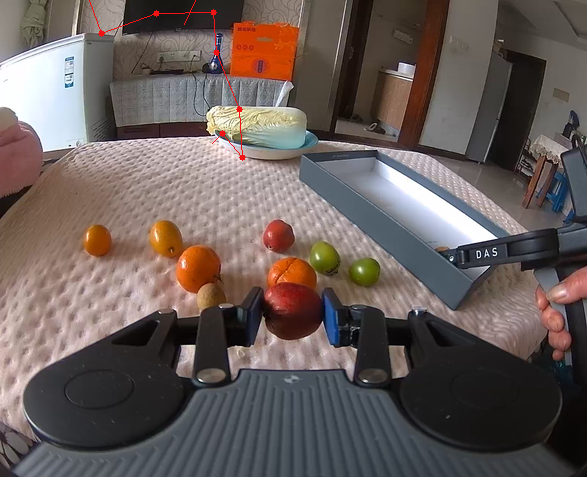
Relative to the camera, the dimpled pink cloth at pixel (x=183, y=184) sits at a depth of 14.7 inches.
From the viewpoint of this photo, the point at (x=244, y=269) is 9.9 inches away.
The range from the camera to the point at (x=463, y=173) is 97.8 inches.
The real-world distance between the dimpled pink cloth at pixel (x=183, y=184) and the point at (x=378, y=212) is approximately 10.6 inches.
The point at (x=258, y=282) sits 9.5 inches from the camera.
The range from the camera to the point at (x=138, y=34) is 56.9 inches.
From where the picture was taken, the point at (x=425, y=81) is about 86.8 inches away.
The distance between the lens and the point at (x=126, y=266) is 8.9 inches.
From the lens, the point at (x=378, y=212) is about 12.1 inches away.
